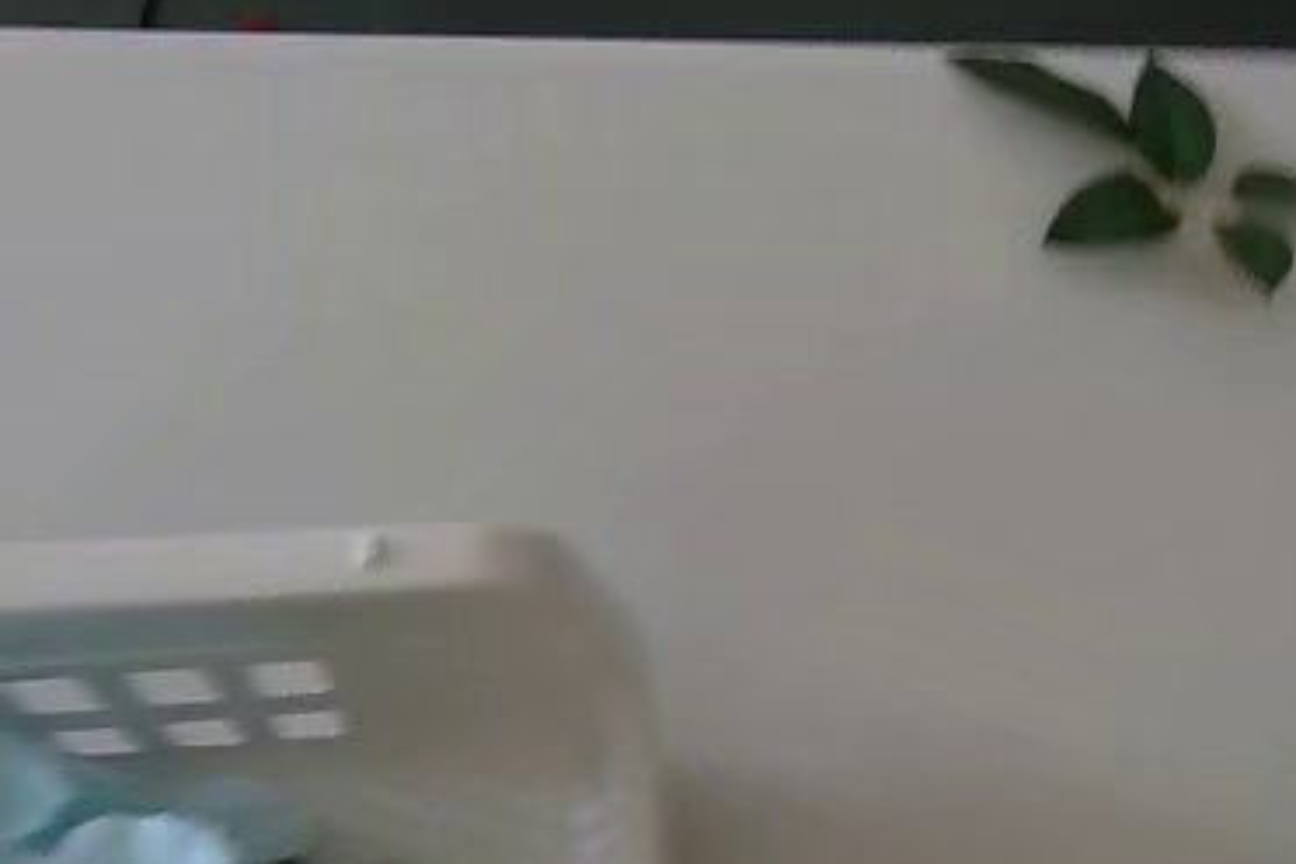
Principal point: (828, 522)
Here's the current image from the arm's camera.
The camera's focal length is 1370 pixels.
Q: I need the 3D location of the broad leaf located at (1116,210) in the camera's coordinate frame (x right, y down, z forward). What is it in inches?
A: (4.0, -4.4, 19.2)
